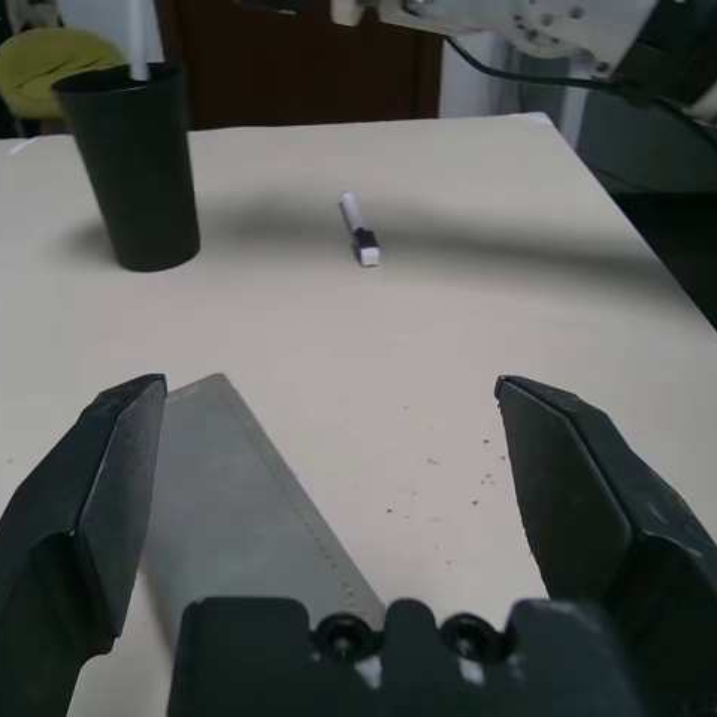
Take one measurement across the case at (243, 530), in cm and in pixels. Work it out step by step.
Real size ≈ 6.0 cm
Opposite edges: (151, 593), (304, 489)
Size in the image = √((304 − 151)² + (593 − 489)²) = 185 px
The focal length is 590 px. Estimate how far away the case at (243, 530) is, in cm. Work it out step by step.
Depth = focal length × real size ÷ size in the image = 590 × 6.0 ÷ 185 = 19.1 cm
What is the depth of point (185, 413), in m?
0.235
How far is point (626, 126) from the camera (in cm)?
213.5
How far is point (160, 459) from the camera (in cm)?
21.7
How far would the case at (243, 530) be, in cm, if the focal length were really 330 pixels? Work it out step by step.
Depth = focal length × real size ÷ size in the image = 330 × 6.0 ÷ 185 = 10.7 cm
